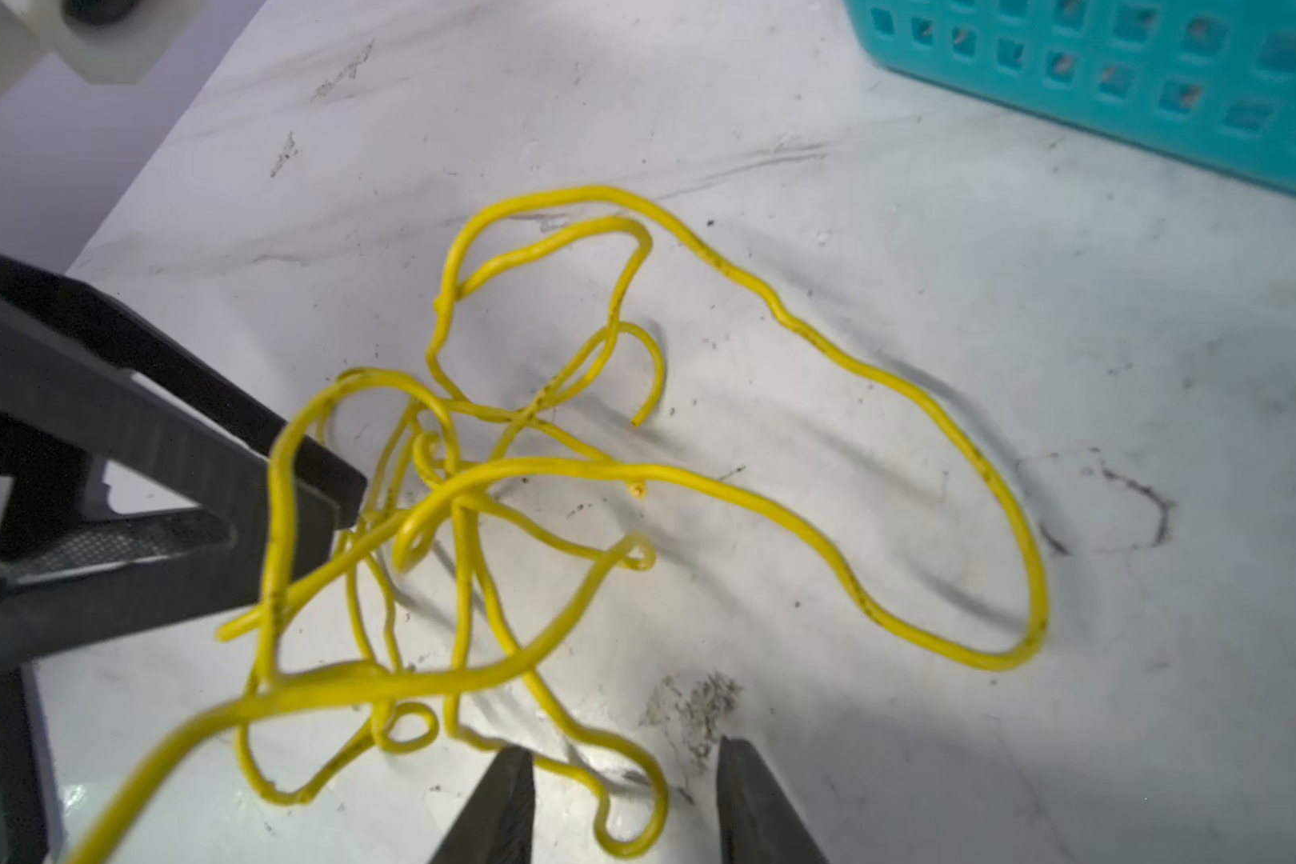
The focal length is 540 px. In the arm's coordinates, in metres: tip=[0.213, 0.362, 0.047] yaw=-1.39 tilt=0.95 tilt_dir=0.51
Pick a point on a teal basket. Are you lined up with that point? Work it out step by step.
Teal basket: pixel (1255, 86)
Where the gripper would land if lowered vertically: (669, 757)
Error right in the image ≈ 0.118 m
Error up in the image ≈ 0.097 m
Image right, in the arm's axes = (cos(yaw), sin(yaw)) = (cos(-1.39), sin(-1.39)) = (0.180, -0.984)
Image up, in the arm's axes = (-sin(yaw), cos(yaw)) = (0.984, 0.180)
Move = error right × image right + error up × image up = 0.118 × (0.180, -0.984) + 0.097 × (0.984, 0.180) = (0.117, -0.099) m
Goal = tip + move = (0.213, 0.362) + (0.117, -0.099) = (0.330, 0.263) m
Length of the move = √(0.117² + (-0.099)²) = 0.153 m
Lined up (within 0.02 m)? 0.153 ≥ 0.02, so no
